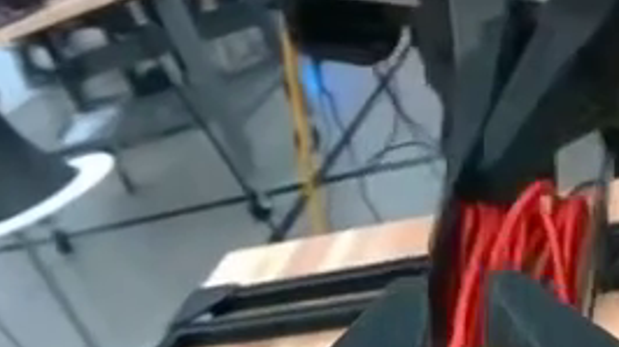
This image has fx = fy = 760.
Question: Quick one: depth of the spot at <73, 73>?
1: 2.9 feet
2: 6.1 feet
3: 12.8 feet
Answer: 3

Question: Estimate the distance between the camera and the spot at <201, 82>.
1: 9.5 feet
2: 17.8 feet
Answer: 1

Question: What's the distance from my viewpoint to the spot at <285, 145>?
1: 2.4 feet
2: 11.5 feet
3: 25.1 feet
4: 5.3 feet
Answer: 2

